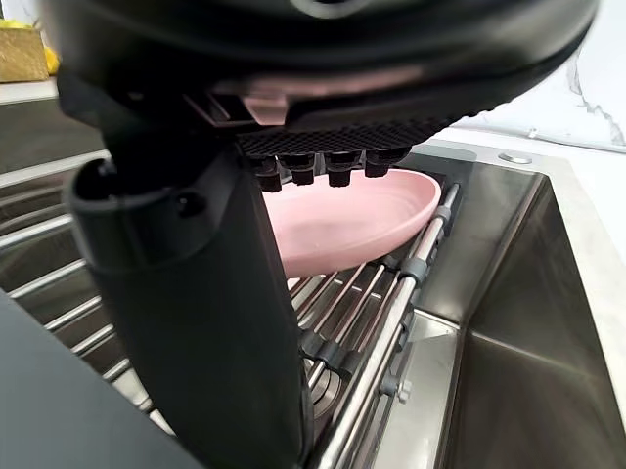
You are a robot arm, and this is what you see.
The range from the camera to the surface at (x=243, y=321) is 2.4 in.
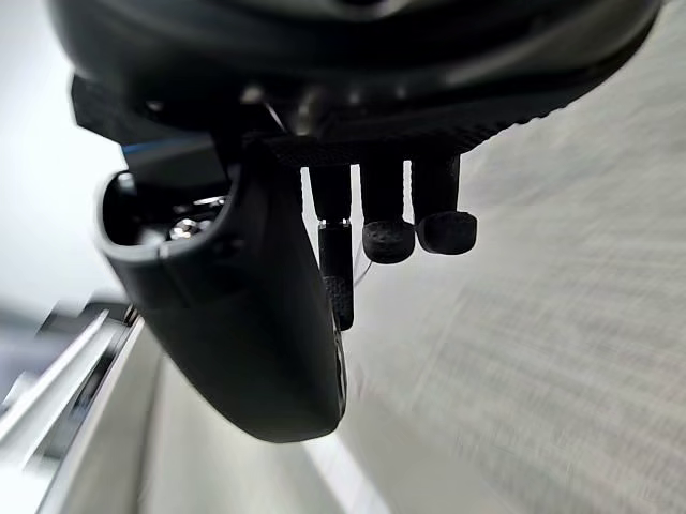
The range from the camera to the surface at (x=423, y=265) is 40.5 in.
